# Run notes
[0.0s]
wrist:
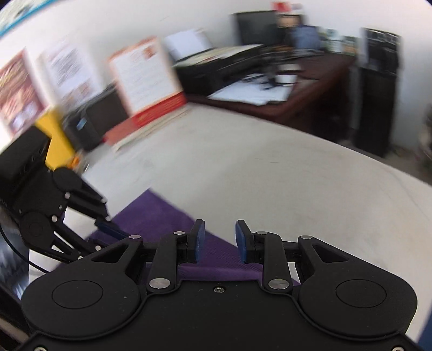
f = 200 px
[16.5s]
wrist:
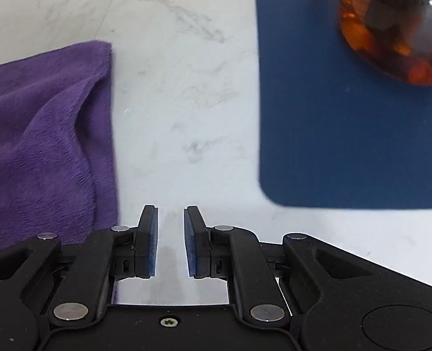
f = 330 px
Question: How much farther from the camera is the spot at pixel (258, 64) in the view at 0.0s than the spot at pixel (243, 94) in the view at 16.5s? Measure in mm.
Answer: 615 millimetres

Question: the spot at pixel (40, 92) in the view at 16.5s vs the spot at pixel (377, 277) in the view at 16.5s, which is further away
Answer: the spot at pixel (40, 92) in the view at 16.5s

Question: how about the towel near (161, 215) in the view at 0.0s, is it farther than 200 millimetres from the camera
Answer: yes

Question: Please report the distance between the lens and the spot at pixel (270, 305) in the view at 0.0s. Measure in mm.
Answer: 47 millimetres

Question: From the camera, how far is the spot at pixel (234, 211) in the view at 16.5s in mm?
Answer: 215 millimetres

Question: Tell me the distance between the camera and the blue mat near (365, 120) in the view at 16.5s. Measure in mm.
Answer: 244 millimetres

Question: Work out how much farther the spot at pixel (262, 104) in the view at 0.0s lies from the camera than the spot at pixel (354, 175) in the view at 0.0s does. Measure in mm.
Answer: 330 millimetres

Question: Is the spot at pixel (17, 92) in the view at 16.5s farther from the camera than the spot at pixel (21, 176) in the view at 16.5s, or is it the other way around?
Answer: the spot at pixel (17, 92) in the view at 16.5s

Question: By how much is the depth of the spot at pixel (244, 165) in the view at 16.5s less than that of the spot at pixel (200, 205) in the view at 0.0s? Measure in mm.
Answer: 88 millimetres

